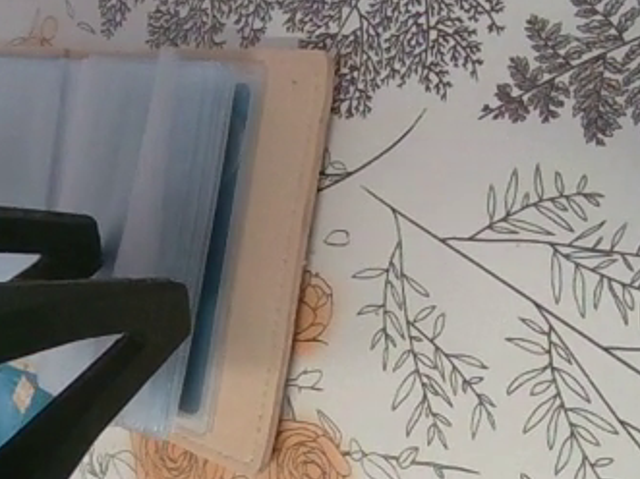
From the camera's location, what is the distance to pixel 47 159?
256 millimetres

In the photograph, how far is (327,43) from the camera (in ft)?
0.67

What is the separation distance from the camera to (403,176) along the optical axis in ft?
0.62

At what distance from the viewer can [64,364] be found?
9.70 inches

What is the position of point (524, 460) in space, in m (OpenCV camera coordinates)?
(0.041, 0.045, 0.171)

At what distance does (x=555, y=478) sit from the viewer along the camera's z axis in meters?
0.17

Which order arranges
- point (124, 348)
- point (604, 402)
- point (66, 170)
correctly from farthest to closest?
1. point (66, 170)
2. point (124, 348)
3. point (604, 402)

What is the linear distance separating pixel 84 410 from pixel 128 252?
0.06 metres

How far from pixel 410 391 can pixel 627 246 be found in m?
0.06

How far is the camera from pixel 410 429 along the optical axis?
0.19m

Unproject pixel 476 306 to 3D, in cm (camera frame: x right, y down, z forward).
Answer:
(3.2, 1.4, 17.9)

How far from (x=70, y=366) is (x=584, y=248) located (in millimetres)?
153

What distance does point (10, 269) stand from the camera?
24.5 cm

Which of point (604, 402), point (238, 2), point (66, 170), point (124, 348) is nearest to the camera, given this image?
point (604, 402)

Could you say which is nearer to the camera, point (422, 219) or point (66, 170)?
point (422, 219)

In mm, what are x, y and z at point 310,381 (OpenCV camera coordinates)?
(-3, 35, 202)

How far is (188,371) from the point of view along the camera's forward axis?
0.691 feet

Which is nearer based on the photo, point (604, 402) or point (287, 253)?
point (604, 402)

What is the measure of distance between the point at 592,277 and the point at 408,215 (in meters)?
0.04

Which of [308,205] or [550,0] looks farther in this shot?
[308,205]

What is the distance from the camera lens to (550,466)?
0.17m

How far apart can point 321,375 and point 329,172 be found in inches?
1.92

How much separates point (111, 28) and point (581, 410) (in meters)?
0.17
